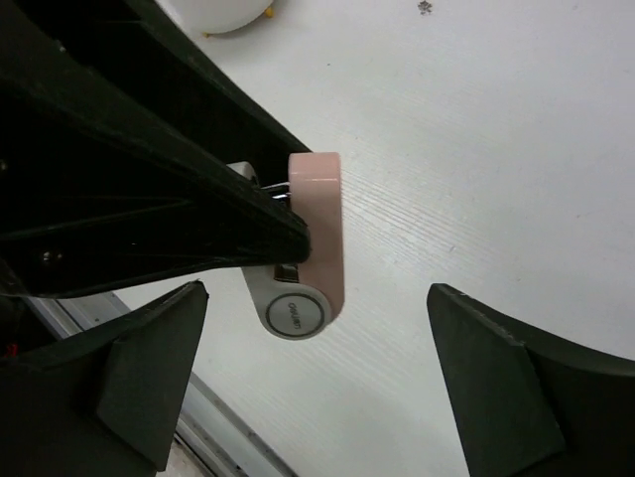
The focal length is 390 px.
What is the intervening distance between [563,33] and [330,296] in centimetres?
37.4

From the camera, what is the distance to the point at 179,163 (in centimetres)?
9.2

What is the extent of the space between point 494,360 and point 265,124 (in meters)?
0.096

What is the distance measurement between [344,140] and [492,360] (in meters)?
0.314

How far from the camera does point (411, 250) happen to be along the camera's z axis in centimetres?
32.9

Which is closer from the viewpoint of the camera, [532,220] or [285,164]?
[285,164]

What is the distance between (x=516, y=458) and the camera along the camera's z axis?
3.40 inches

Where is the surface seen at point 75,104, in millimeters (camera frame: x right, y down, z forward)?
(-48, -27, 79)

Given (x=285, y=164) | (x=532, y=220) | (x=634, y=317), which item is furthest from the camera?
(x=532, y=220)

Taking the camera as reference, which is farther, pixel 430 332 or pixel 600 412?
pixel 430 332

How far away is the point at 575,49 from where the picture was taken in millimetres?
345

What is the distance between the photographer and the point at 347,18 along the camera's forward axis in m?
0.438

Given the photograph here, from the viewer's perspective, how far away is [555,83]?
1.117 ft

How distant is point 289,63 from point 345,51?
0.066 m

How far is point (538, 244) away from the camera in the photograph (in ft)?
0.986

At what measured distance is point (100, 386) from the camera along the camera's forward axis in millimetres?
82

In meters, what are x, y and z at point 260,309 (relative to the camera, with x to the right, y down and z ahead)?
(-0.019, 0.026, 0.142)

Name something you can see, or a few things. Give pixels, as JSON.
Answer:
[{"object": "round white plastic tub", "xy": [224, 14]}]
